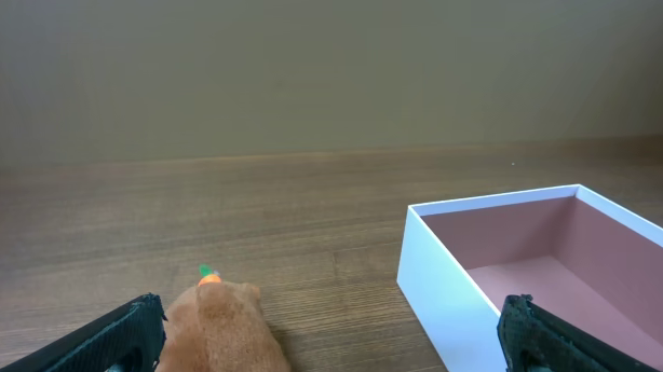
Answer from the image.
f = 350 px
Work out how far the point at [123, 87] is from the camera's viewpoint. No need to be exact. 0.52 meters
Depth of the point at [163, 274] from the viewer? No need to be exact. 0.35 meters
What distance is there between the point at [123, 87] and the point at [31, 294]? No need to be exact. 0.32 meters
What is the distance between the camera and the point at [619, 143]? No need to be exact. 0.69 meters
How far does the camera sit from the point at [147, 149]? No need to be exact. 0.58 meters
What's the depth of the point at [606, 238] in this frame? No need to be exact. 0.32 meters
